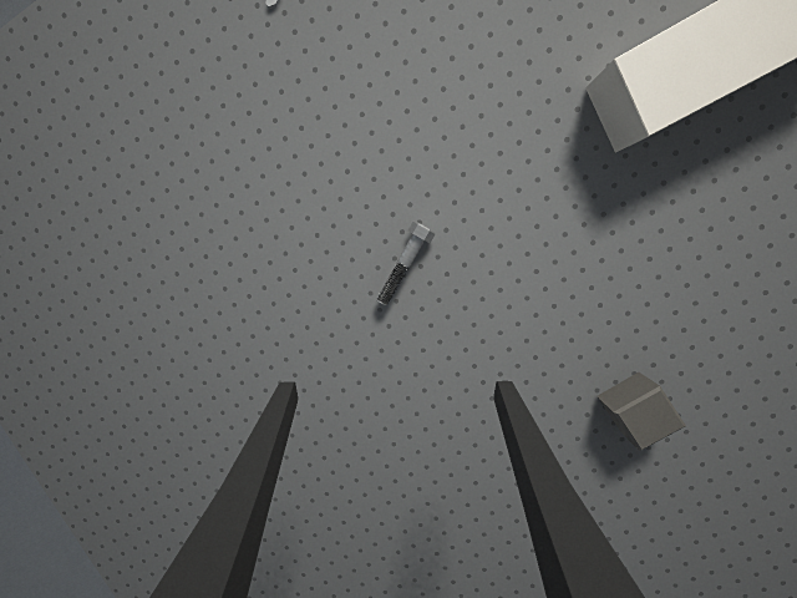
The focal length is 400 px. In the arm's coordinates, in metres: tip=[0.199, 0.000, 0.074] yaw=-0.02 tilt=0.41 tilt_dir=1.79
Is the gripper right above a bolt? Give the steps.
Bolt: pixel (405, 261)
Where the gripper would land: (410, 335)
Error right in the picture ≈ -0.003 m
Error up in the picture ≈ 0.045 m
Picture right, in the arm's axes = (cos(yaw), sin(yaw)) = (cos(-0.02), sin(-0.02)) = (1.000, -0.020)
Picture up, in the arm's axes = (-sin(yaw), cos(yaw)) = (0.020, 1.000)
Move = error right × picture right + error up × picture up = -0.003 × (1.000, -0.020) + 0.045 × (0.020, 1.000) = (-0.002, 0.045) m
New position = tip + move = (0.199, 0.000) + (-0.002, 0.045) = (0.197, 0.045) m
Length of the move = √((-0.002)² + 0.045²) = 0.045 m
Lined up (within 0.02 m)? 0.045 ≥ 0.02, so no
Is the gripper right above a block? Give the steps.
Block: pixel (641, 410)
Where the gripper would land: (410, 335)
Error right in the picture ≈ 0.122 m
Error up in the picture ≈ -0.032 m
Picture right, in the arm's axes = (cos(yaw), sin(yaw)) = (cos(-0.02), sin(-0.02)) = (1.000, -0.020)
Picture up, in the arm's axes = (-sin(yaw), cos(yaw)) = (0.020, 1.000)
Move = error right × picture right + error up × picture up = 0.122 × (1.000, -0.020) + (-0.032) × (0.020, 1.000) = (0.121, -0.034) m
New position = tip + move = (0.199, 0.000) + (0.121, -0.034) = (0.320, -0.034) m
Length of the move = √(0.121² + (-0.034)²) = 0.126 m
Lined up (within 0.02 m)? 0.126 ≥ 0.02, so no
